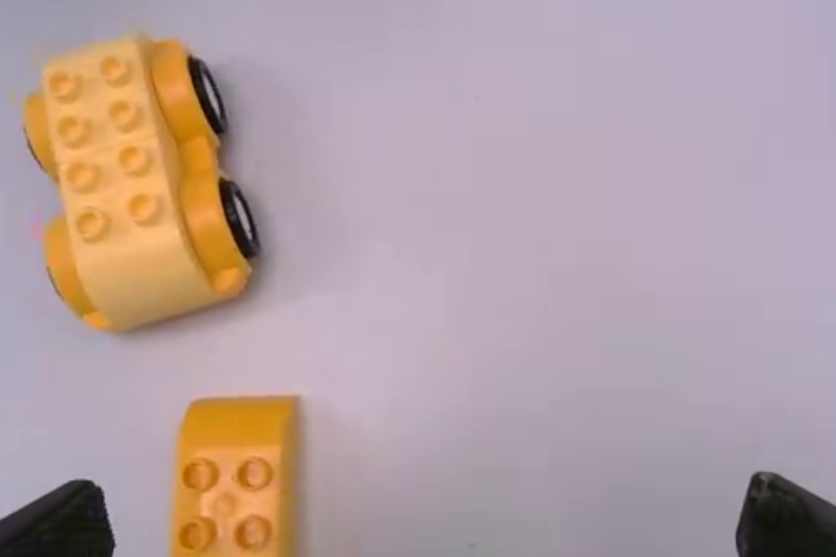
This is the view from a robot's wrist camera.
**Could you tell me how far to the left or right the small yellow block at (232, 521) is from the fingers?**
Probably 5.2 centimetres to the left.

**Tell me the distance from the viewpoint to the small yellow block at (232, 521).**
18.1 centimetres from the camera.

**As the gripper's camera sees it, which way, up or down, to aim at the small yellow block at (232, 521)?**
Looks like down.

